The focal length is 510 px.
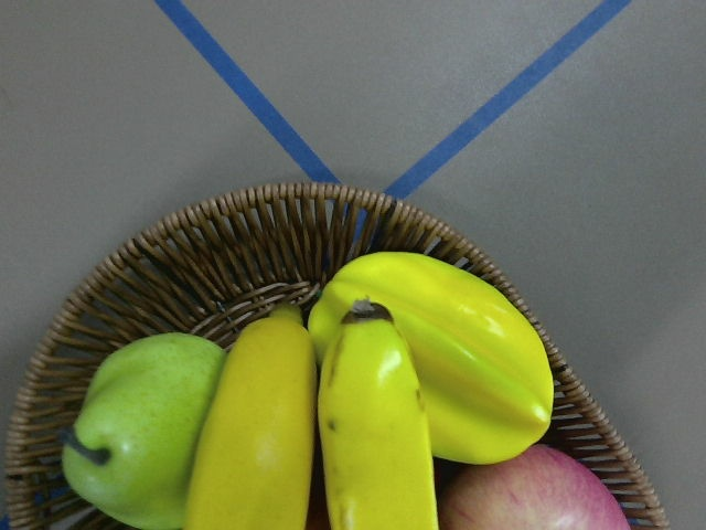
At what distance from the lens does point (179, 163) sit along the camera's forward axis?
0.242 meters

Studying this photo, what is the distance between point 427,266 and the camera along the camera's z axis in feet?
0.642

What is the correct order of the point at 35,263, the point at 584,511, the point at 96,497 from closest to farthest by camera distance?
the point at 96,497 < the point at 584,511 < the point at 35,263

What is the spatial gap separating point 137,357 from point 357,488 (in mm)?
91

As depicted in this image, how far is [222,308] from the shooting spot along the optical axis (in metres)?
0.229

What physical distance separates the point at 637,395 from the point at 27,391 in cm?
27.8

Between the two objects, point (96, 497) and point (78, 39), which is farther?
point (78, 39)

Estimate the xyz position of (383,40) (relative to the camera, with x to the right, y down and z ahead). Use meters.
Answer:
(0.015, -0.109, 0.249)

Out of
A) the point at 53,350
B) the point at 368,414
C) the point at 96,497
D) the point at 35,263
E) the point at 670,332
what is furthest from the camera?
the point at 670,332

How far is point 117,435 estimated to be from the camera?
152mm

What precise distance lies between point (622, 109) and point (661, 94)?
2.2cm

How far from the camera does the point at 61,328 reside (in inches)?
8.01

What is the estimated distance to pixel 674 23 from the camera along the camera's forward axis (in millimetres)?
260

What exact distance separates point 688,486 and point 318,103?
10.54 inches

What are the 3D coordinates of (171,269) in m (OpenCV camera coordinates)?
(-0.077, 0.003, 0.217)

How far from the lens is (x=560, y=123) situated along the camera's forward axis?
0.255m

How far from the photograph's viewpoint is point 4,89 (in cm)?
23.6

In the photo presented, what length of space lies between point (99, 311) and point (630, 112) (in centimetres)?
26.8

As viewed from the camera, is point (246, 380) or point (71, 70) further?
point (71, 70)

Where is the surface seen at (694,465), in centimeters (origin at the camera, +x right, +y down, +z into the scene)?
(17.4, 10.3, 25.8)

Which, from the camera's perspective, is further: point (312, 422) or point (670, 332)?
point (670, 332)

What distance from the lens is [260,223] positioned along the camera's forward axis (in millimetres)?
218

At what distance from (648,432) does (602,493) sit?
0.284ft
